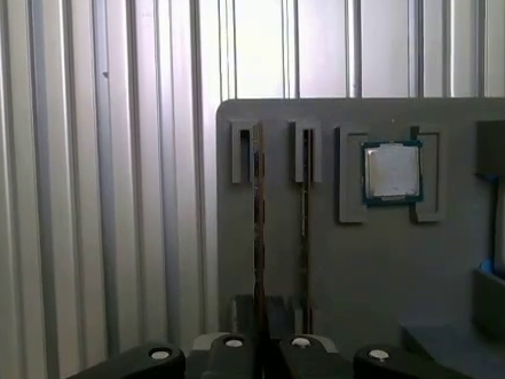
| width of the square silver processor chip | 3.4 cm |
| the square silver processor chip z-depth | 26.7 cm |
